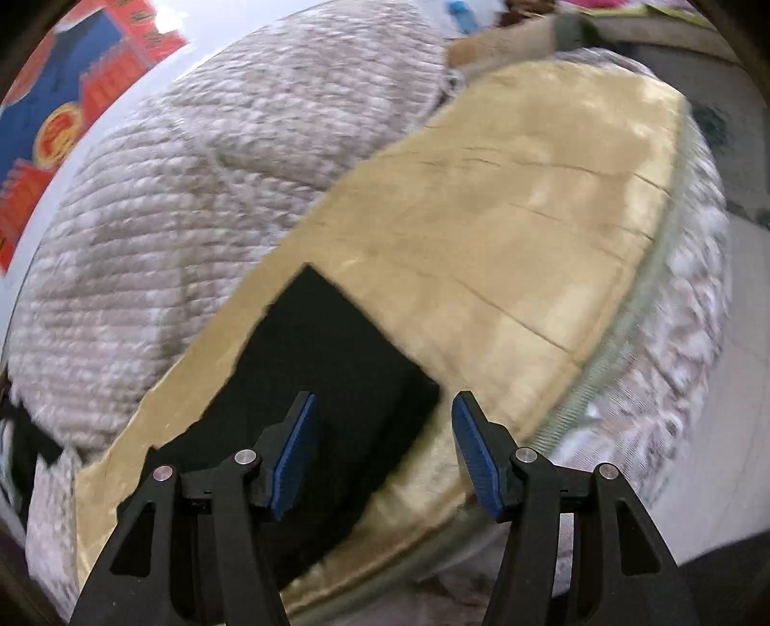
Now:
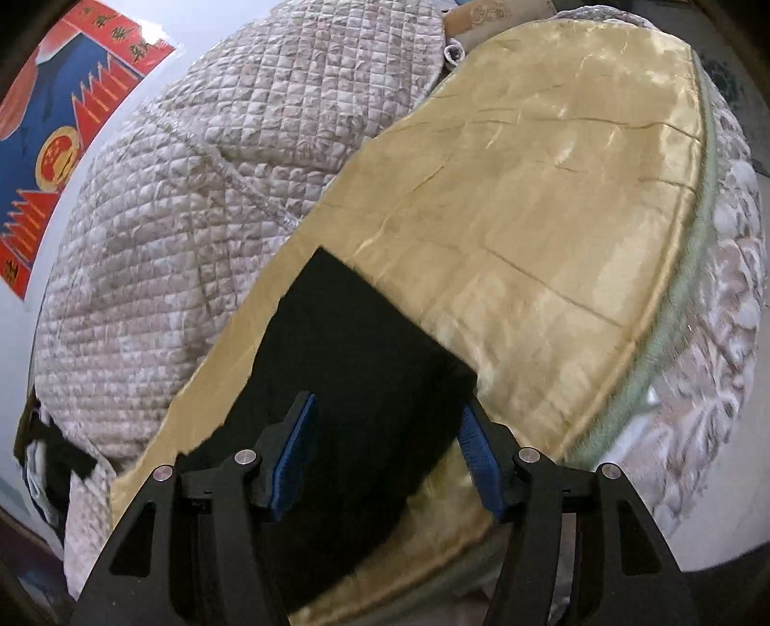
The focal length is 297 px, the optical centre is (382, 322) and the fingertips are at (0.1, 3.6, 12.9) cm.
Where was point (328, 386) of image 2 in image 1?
[320, 390]
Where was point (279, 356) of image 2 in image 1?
[260, 360]
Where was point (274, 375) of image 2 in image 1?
[254, 378]
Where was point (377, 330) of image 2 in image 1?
[357, 342]
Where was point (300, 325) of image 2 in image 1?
[280, 333]
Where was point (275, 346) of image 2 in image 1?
[261, 351]
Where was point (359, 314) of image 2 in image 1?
[342, 327]
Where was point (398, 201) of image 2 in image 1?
[382, 226]
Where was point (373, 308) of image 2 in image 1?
[352, 323]
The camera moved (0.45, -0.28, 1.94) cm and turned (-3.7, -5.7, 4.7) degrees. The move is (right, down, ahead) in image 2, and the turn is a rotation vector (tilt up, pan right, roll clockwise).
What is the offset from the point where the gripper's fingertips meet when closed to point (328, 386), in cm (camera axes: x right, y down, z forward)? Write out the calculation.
In image 1: (320, 390)
Lens distortion: too large to triangulate
Depth by eye ≈ 13.9 cm
Right of the camera = (x - centre x) * depth / focal length = (328 - 382) * 13.9 / 297 = -2.5 cm
Down from the camera = (y - centre y) * depth / focal length = (386 - 322) * 13.9 / 297 = 3.0 cm
From the fingertips = (right, down, depth) - fingertips = (-2.5, 3.0, 13.9) - (0.1, 3.6, 12.9) = (-2.6, -0.6, 1.0) cm
Between the fingers? maybe
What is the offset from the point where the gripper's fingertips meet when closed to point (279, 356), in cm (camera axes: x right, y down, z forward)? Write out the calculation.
In image 1: (260, 360)
Lens distortion: too large to triangulate
Depth by eye ≈ 18.6 cm
Right of the camera ≈ -6.8 cm
Down from the camera ≈ 2.2 cm
From the fingertips = (right, down, depth) - fingertips = (-6.8, 2.2, 18.6) - (0.1, 3.6, 12.9) = (-6.9, -1.4, 5.7) cm
Between the fingers? no
